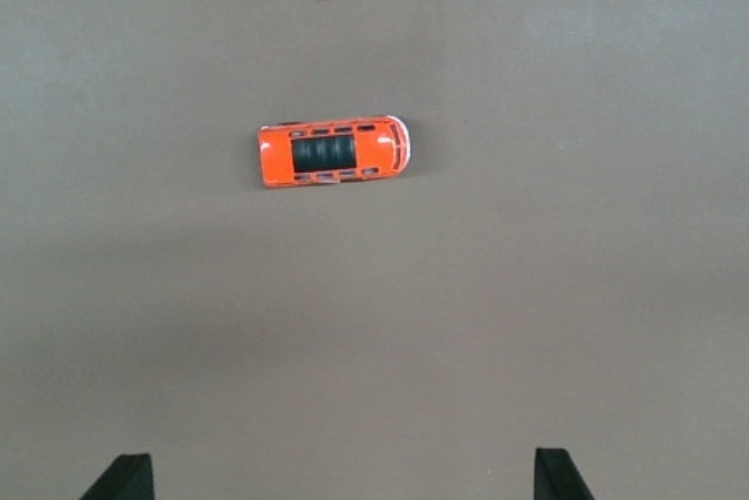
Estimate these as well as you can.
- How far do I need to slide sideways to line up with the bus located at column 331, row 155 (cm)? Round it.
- Left: 4 cm.
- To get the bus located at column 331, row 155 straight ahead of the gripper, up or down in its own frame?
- Up.
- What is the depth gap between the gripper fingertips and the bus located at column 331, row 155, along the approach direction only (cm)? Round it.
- 35 cm.
